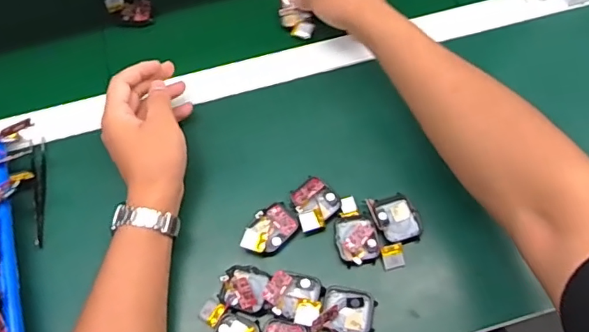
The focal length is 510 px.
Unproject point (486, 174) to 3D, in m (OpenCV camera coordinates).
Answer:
(0.149, 0.007, 0.393)

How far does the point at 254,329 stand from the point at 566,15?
0.473m

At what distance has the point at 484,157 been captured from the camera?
1.282 feet

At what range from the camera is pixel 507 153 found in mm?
377

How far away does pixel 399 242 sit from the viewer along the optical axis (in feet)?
1.490

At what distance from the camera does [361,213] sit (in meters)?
0.468

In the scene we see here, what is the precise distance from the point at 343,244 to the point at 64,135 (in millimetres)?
309

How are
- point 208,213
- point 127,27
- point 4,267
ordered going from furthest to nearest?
1. point 127,27
2. point 208,213
3. point 4,267

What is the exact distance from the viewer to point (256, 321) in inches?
17.12

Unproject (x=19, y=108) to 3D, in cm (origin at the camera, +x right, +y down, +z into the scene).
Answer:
(-29.3, -6.1, 53.8)

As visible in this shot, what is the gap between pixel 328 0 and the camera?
0.506m

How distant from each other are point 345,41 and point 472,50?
15.4cm

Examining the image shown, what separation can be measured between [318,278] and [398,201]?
104 millimetres

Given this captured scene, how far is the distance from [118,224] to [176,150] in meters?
0.078

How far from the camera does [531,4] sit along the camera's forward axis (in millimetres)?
575

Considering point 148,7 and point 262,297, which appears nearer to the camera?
point 262,297

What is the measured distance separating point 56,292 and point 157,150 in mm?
170

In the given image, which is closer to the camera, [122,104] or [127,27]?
[122,104]

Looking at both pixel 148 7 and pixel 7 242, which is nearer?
pixel 7 242

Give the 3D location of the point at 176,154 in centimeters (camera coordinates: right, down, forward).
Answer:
(-10.3, -1.0, 44.2)

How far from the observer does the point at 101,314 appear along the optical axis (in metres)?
0.387

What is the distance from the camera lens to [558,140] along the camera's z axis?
363mm

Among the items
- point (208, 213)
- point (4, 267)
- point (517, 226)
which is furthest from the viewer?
point (208, 213)
